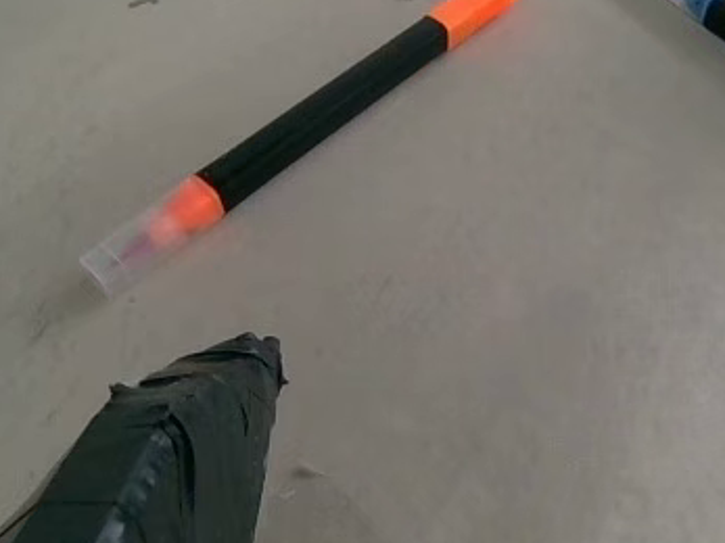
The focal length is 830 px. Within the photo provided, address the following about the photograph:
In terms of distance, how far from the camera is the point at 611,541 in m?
0.15

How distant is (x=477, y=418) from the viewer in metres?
0.17

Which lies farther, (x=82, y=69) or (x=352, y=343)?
(x=82, y=69)

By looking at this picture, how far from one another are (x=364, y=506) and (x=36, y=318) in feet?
0.28

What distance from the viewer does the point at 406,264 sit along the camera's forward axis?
7.62 inches

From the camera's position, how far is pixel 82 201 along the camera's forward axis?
0.21 m

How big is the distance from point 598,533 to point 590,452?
0.056 ft

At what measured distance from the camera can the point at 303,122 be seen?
0.696ft

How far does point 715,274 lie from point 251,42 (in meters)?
0.14

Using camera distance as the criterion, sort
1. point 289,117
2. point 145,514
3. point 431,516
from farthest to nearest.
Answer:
point 289,117
point 431,516
point 145,514

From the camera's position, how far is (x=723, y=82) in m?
0.22

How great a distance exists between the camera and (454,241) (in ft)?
0.64

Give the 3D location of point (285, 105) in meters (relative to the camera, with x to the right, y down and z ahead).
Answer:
(-0.020, -0.044, 0.226)

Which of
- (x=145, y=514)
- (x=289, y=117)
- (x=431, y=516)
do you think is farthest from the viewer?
(x=289, y=117)

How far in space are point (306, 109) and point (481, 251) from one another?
0.06m

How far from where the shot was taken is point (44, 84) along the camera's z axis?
23.5cm

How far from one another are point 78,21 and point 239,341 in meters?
0.18

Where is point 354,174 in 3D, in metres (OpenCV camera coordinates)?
(-0.001, -0.024, 0.210)

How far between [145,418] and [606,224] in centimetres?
14.7

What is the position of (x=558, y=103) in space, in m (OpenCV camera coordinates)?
(0.054, -0.046, 0.221)

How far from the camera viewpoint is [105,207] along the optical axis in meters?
0.21

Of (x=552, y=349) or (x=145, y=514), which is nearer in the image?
(x=145, y=514)

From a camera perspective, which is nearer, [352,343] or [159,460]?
[159,460]
